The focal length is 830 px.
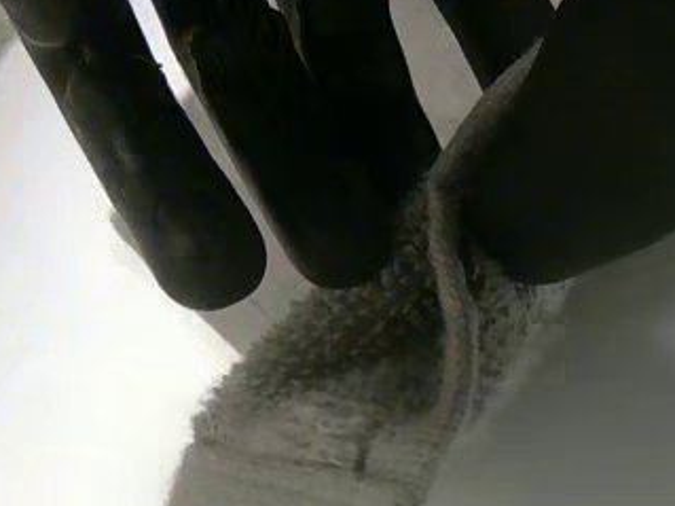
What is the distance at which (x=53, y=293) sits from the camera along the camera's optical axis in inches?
17.24

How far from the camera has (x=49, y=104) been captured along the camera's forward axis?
1.908 ft

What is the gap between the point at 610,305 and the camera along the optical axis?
0.22m

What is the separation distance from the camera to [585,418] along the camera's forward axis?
207 mm

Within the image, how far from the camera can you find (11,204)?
21.13 inches

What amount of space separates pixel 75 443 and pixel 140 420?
0.143 feet

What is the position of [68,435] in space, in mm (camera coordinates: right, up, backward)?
(-114, -79, -367)

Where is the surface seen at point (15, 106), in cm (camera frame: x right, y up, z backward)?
(-22.8, 10.4, -63.0)

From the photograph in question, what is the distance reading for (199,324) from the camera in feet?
1.10

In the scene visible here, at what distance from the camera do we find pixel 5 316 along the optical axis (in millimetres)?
466

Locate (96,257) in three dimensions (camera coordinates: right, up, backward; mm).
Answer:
(-117, -3, -424)

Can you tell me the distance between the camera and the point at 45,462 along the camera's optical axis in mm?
369

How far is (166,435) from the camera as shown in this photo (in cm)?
31.9
